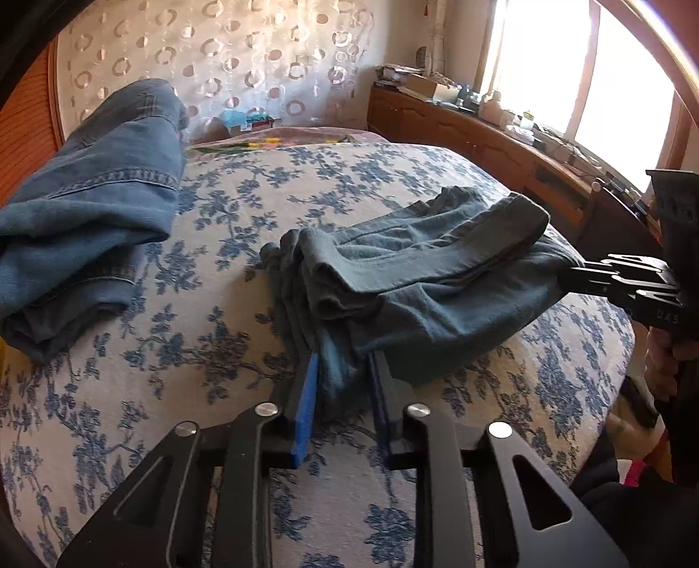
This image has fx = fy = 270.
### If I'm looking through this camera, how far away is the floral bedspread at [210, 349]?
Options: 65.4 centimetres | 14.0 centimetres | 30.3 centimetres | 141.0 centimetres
14.0 centimetres

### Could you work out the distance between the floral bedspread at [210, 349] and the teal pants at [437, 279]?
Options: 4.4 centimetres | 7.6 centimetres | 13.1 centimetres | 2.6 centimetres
13.1 centimetres

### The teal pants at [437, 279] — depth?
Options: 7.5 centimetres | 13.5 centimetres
13.5 centimetres

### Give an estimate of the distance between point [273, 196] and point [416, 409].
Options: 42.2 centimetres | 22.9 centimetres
22.9 centimetres

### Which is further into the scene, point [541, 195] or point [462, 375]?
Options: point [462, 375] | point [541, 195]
point [541, 195]

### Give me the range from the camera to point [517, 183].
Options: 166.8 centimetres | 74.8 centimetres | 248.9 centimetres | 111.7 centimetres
111.7 centimetres

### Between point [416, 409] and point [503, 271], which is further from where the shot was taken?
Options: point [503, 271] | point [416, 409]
point [503, 271]

